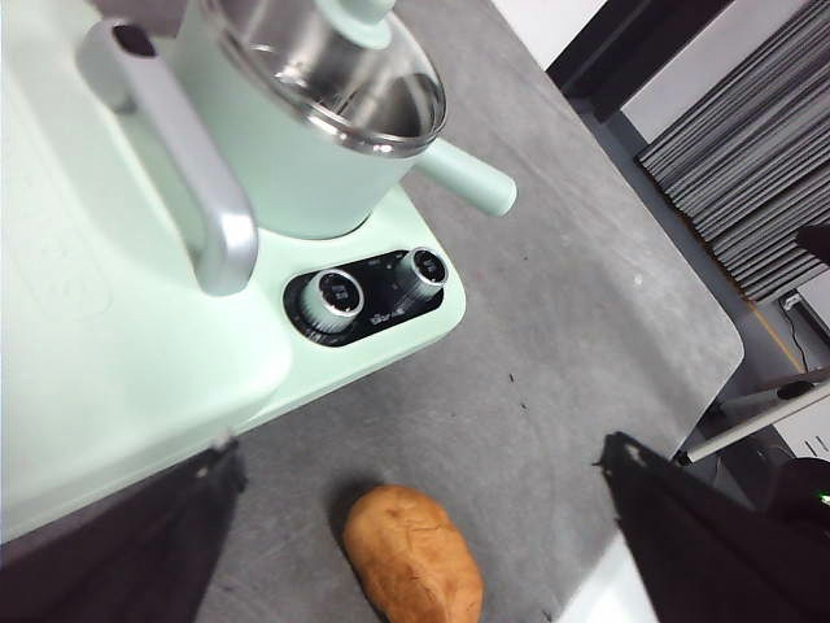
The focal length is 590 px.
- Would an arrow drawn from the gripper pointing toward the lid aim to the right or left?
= left
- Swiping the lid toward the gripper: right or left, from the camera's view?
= right
